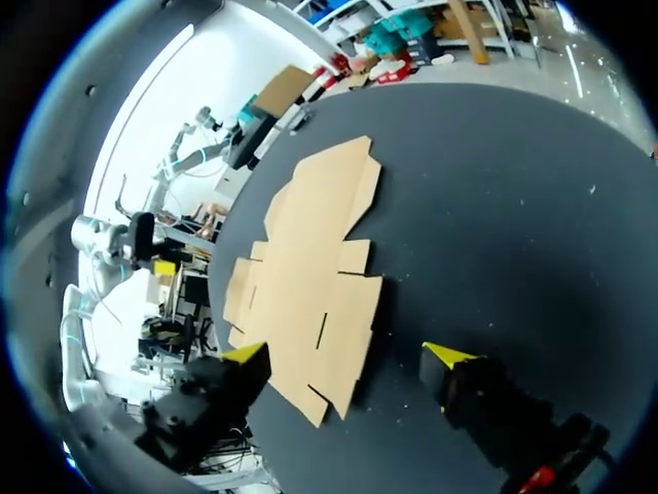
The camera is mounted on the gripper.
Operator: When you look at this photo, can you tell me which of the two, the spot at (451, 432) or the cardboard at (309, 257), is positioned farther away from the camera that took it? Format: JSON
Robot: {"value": "cardboard at (309, 257)"}
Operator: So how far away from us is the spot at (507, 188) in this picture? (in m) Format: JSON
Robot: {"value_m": 0.149}
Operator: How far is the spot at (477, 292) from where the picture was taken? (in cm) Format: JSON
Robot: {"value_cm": 14.8}
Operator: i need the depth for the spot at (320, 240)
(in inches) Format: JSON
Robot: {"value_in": 11.4}
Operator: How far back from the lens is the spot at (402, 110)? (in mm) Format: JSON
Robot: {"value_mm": 270}
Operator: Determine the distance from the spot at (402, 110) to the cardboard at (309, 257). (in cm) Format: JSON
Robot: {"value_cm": 27.4}
